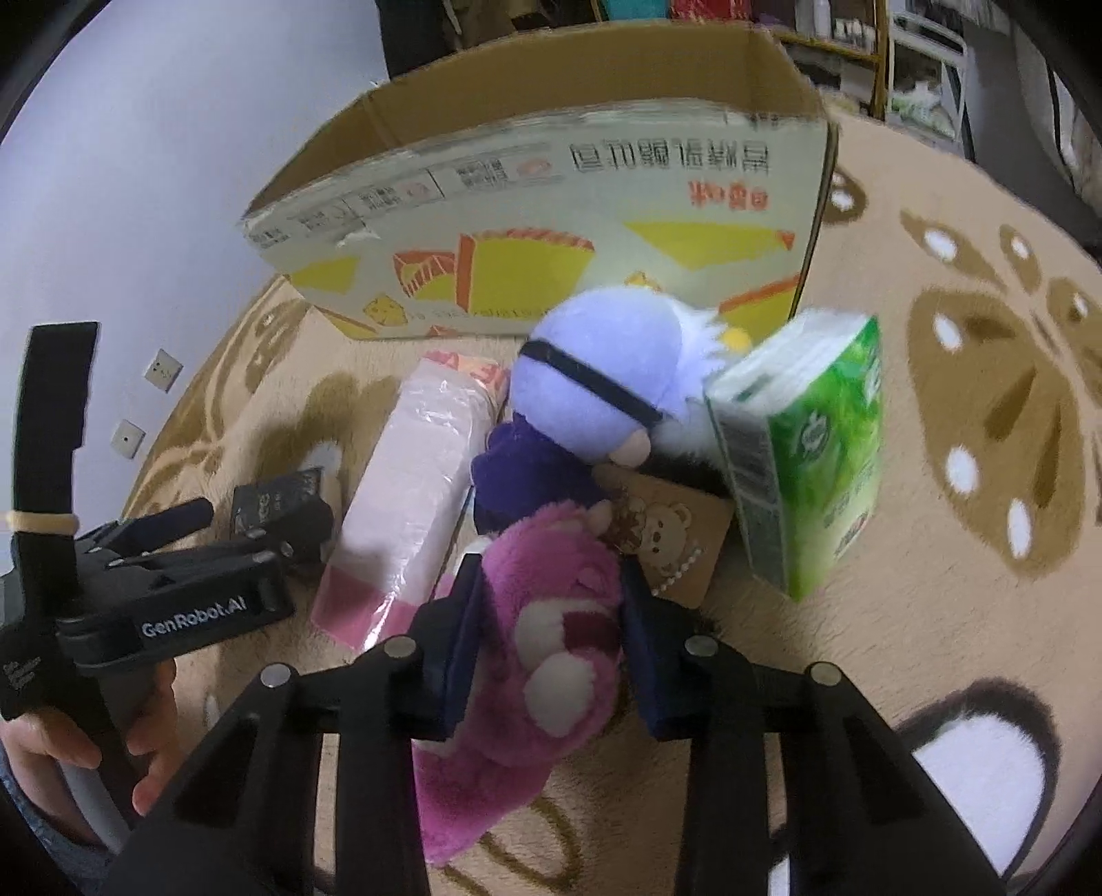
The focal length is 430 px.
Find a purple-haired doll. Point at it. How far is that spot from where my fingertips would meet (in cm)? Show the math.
Where the fingertips would meet: at (553, 574), depth: about 12.9 cm
Purple-haired doll: at (593, 387), depth: about 12.3 cm
Forward = object depth - fingertip depth = 12.3 - 12.9 = -0.6 cm
Right of the fingertips: about 1.1 cm
Down from the fingertips: about -5.7 cm
Total distance = sqrt(forward^2 + right^2 + down^2) = sqrt((-0.6)^2 + 1.1^2 + (-5.7)^2) = 5.8 cm
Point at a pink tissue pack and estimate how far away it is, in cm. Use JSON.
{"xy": [407, 511], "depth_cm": 16.2}
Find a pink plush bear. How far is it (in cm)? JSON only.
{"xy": [545, 655], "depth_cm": 9.2}
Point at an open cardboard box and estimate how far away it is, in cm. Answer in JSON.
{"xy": [552, 207], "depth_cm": 12.3}
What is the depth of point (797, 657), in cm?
11.7
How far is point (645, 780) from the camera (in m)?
0.11
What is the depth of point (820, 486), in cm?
9.0
